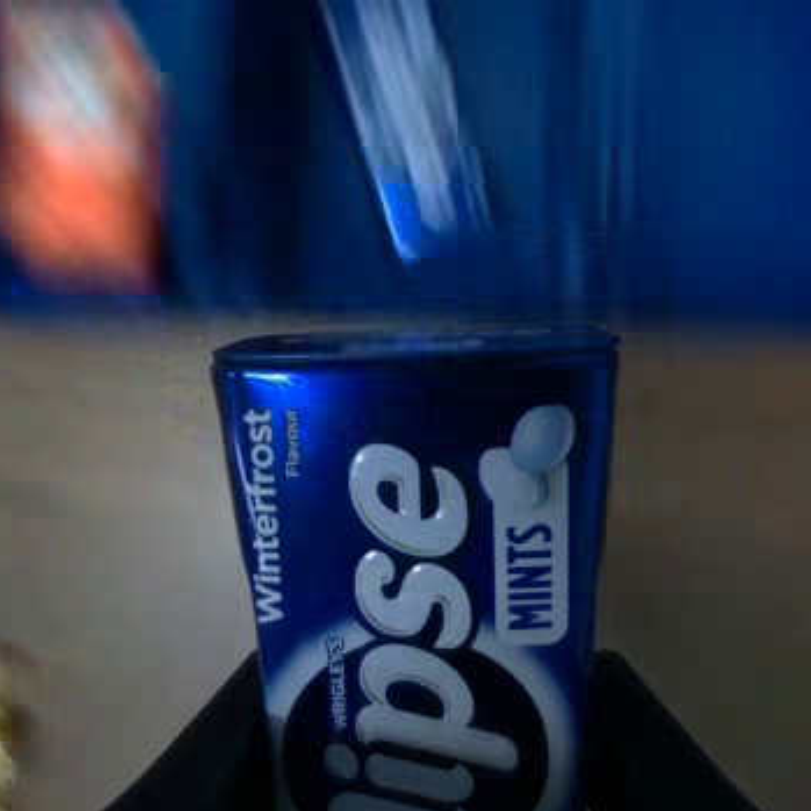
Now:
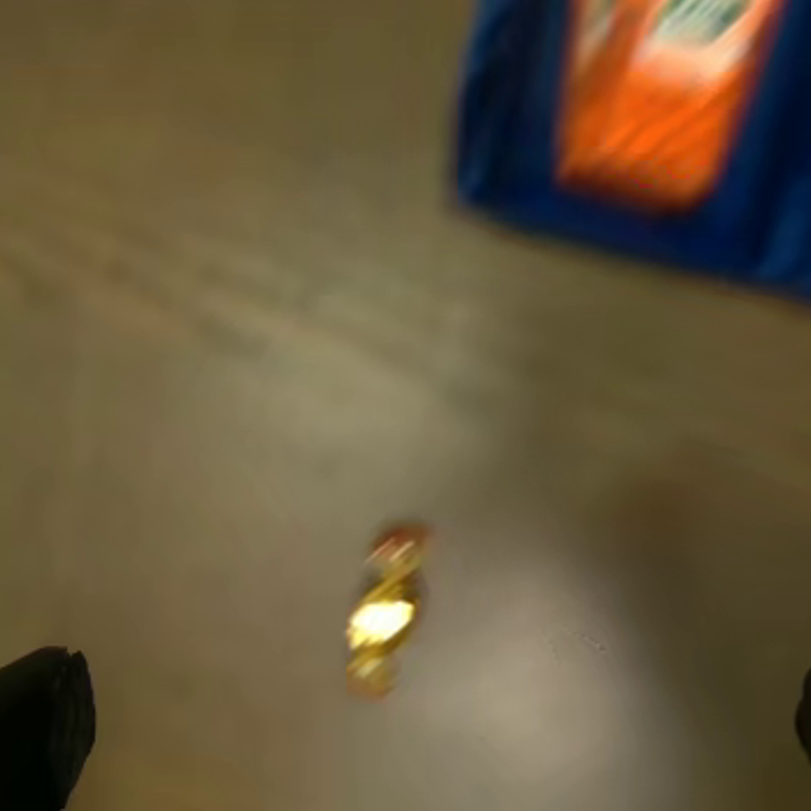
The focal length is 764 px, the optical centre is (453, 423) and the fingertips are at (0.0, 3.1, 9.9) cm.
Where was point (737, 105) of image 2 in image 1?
[155, 176]
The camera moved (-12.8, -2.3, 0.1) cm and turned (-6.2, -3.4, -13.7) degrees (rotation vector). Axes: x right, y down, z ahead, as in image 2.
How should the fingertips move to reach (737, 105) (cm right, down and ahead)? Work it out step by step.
Match in image 1: (155, 176)
Lens distortion: small
Corrected for the turn = (155, 176) rotated by (6.2, 3.4, 13.7) degrees = (271, 26)
Disparity in x = 271 - 737 = -466 px
Pixels from centre = 271 - 453 = -182 px
Depth = (focal length * move right - pixels from centre * move ahead) / disparity = (764 * (-12.8) - (-182) * 0.1) / (-466) = (-9779.2 - (-18.2)) / (-466) = -9761 / (-466) = 20.9 cm
Right of the camera = (x - centre x) * depth / focal length = (737 - 453) * 20.9 / 764 = 7.8 cm
Down from the camera = (y - centre y) * depth / focal length = (105 - 423) * 20.9 / 764 = -8.7 cm
From the fingertips = (right, down, depth) - fingertips = (7.8, -8.7, 20.9) - (0.0, 3.1, 9.9) = (7.8, -11.8, 11.0) cm
Between the fingers? no
